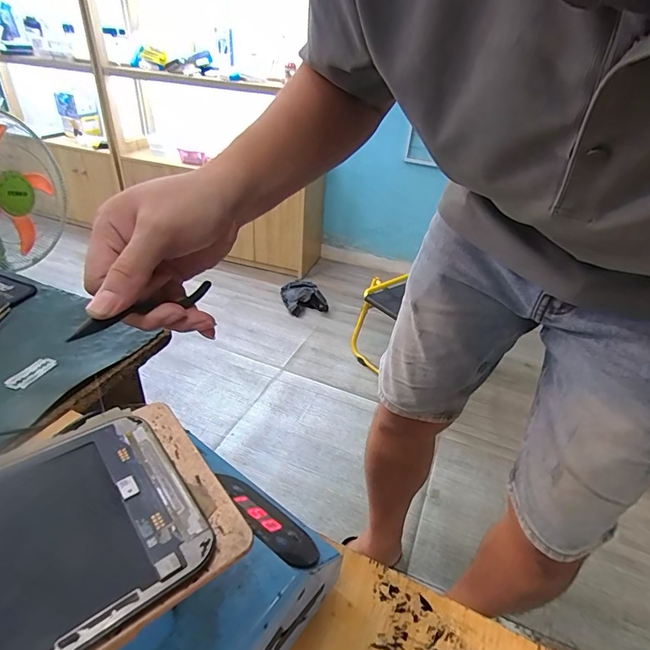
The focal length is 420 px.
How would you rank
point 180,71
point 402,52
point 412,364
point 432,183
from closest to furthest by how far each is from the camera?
1. point 402,52
2. point 412,364
3. point 180,71
4. point 432,183

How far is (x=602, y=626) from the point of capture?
2.923 feet

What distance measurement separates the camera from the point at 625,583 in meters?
0.97

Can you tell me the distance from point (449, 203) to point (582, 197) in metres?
0.28

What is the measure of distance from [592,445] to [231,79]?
6.026ft

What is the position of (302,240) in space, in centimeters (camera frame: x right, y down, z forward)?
(-10.5, -39.1, 192.7)

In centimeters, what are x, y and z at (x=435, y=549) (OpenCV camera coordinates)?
(26.5, 54.0, 100.2)

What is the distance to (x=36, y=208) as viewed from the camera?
1463mm

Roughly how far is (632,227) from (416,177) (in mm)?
1846

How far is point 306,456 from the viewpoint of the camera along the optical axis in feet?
3.94

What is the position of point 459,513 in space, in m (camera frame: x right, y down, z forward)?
(0.351, 0.492, 1.088)

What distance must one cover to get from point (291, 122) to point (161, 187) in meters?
0.15

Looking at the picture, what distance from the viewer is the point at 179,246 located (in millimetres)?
278

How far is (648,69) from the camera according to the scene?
0.18m

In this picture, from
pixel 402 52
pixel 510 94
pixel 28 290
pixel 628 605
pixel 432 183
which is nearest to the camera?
pixel 510 94

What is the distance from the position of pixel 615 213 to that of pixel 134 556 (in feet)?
0.96

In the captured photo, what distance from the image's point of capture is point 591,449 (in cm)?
46.9

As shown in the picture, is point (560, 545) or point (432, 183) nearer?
point (560, 545)

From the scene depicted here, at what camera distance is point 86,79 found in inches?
82.70

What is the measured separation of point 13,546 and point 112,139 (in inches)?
84.81

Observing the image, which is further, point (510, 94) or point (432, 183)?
point (432, 183)

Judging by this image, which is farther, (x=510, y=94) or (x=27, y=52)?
(x=27, y=52)

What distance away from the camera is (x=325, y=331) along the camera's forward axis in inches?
66.53
